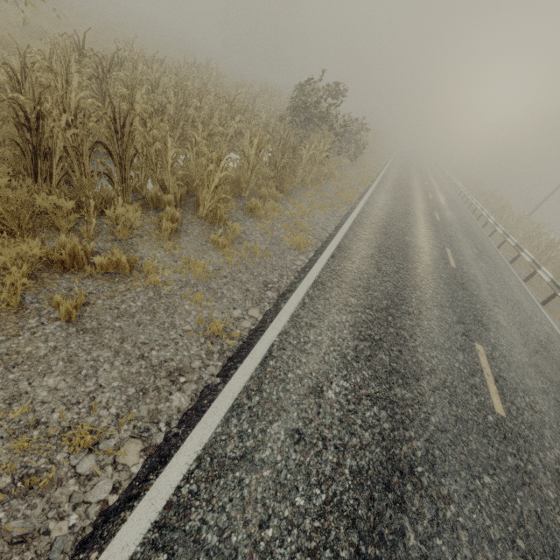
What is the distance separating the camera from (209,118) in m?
8.52

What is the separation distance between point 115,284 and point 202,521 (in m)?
2.90

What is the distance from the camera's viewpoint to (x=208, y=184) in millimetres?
5582

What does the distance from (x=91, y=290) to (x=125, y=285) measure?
39 cm

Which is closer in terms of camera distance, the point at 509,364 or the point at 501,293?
the point at 509,364

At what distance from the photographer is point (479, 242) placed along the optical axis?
13.8 m

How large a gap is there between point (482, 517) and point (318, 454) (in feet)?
6.17

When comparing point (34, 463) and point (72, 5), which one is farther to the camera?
point (72, 5)

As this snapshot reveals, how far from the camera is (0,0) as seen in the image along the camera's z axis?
14422mm

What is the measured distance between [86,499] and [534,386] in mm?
7149

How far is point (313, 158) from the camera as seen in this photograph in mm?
10555

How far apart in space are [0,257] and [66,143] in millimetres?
2650

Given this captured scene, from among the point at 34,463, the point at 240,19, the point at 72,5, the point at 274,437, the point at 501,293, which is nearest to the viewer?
the point at 34,463

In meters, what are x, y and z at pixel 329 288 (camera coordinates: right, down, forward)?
(0.95, 0.16, 5.41)

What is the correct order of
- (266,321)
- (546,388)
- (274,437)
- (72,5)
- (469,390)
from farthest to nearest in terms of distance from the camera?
1. (72,5)
2. (546,388)
3. (469,390)
4. (266,321)
5. (274,437)

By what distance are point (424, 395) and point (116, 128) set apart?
6520mm

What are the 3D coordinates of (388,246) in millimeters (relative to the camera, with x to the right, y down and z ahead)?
(3261, -1009, 8383)

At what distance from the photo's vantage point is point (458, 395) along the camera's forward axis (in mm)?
4305

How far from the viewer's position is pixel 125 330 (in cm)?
332

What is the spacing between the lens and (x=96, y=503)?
2.12 meters

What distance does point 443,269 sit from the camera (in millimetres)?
8484

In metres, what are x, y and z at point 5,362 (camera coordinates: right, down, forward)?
(-2.56, 0.77, 2.61)

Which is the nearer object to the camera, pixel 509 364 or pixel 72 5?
pixel 509 364
